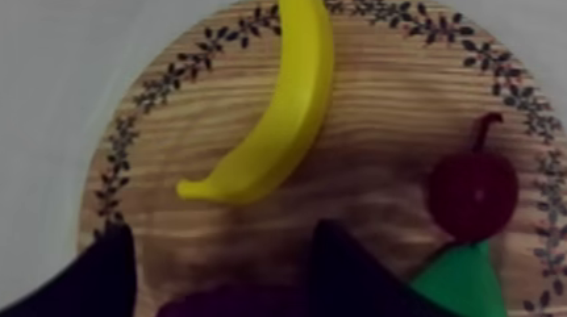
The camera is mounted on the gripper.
(1) Point to a banana, then give the depth in inches.
Solution: (279, 107), 10.9 in
(2) board visible? Reply YES or NO.
Solution: YES.
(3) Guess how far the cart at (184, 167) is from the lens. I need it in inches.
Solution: This image doesn't seem to have a cart in it.
